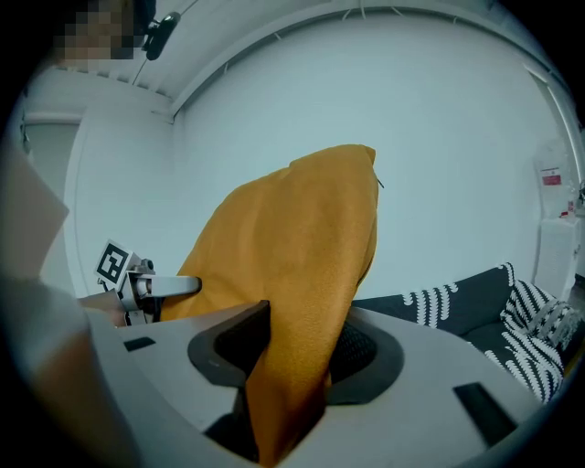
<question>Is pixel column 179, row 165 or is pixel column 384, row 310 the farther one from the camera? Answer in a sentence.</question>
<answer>Of pixel column 179, row 165 and pixel column 384, row 310, the one sitting further away is pixel column 179, row 165.</answer>
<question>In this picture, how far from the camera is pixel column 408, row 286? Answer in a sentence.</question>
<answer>Pixel column 408, row 286 appears at a camera distance of 0.564 m.</answer>
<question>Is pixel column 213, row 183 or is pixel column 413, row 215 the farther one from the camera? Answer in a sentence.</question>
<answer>Of pixel column 213, row 183 and pixel column 413, row 215, the camera is farther from pixel column 213, row 183.</answer>
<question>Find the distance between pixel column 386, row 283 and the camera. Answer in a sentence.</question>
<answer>Seen from the camera, pixel column 386, row 283 lies at a depth of 0.608 m.</answer>
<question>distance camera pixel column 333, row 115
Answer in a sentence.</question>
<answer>The range from the camera to pixel column 333, row 115 is 0.609 m.</answer>
